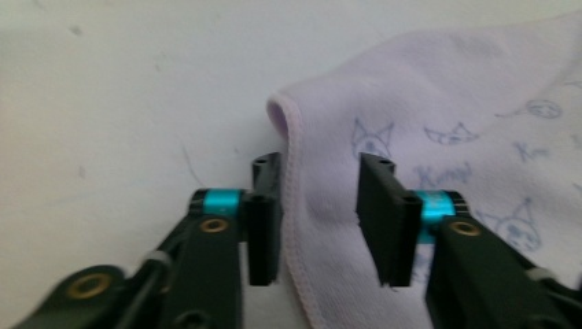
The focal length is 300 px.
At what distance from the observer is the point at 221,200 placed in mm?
78

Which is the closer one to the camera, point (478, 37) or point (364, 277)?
point (364, 277)

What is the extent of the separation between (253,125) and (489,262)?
0.384ft

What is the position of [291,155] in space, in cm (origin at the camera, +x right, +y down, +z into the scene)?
(0.0, -0.3, 11.1)

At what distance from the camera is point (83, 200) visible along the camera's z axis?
0.391ft

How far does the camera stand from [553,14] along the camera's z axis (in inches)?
10.61

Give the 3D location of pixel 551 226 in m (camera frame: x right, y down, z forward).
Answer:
(0.116, 0.028, 0.132)

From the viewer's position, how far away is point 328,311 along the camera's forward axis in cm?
9.0

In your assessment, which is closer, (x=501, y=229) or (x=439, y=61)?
(x=501, y=229)

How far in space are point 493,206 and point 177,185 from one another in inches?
5.59

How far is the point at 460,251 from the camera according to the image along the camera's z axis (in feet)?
0.205

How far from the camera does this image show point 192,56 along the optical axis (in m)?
0.175

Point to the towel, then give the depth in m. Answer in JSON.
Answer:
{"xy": [438, 137], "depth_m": 0.157}

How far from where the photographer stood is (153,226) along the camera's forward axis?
4.63 inches

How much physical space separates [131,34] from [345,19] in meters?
0.145

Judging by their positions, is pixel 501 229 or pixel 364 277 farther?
pixel 501 229

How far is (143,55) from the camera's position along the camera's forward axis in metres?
0.170

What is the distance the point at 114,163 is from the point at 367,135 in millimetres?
115
